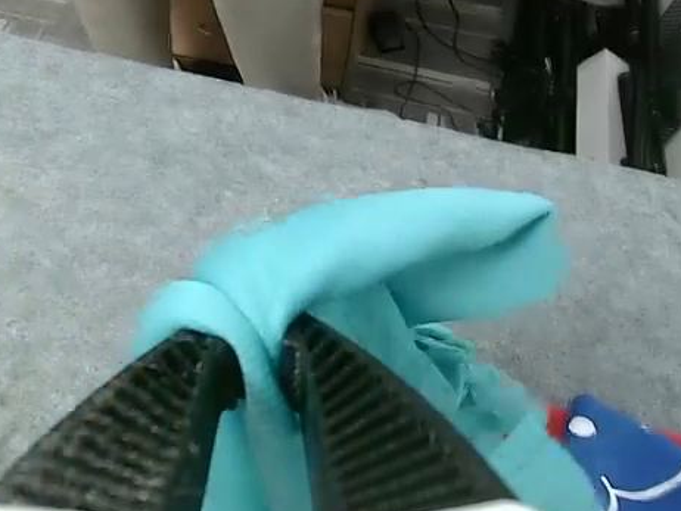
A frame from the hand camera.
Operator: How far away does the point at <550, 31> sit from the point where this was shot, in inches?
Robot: About 46.3in
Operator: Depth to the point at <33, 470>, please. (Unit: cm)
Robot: About 8.7cm
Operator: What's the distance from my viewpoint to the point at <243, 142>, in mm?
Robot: About 413mm
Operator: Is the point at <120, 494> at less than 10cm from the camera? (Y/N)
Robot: Y
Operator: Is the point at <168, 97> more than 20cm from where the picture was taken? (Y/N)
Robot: Y
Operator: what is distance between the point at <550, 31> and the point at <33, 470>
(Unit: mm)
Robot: About 1235mm
